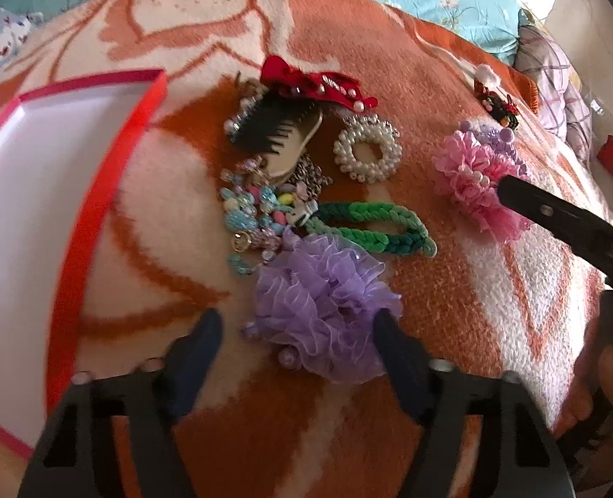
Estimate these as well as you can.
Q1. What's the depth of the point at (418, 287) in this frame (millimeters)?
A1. The point at (418, 287) sits about 144 mm away.

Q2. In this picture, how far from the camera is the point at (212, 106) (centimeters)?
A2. Depth: 19.1 cm.

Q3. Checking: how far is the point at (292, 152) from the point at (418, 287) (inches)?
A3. Just about 4.7 in.

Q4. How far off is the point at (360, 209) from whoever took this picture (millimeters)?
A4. 163 mm, roughly.

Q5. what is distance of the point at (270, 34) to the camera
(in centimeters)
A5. It's about 27.1 cm away.

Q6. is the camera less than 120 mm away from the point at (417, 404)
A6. Yes

